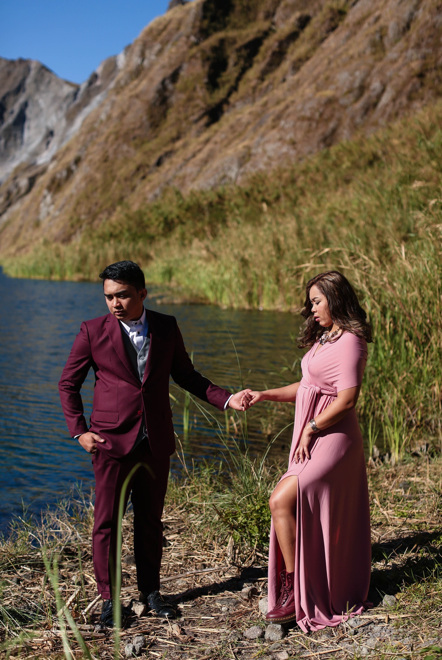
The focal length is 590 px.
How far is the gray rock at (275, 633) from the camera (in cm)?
255.7
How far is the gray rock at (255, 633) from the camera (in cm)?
259.2
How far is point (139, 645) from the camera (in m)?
2.570
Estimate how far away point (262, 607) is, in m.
2.822
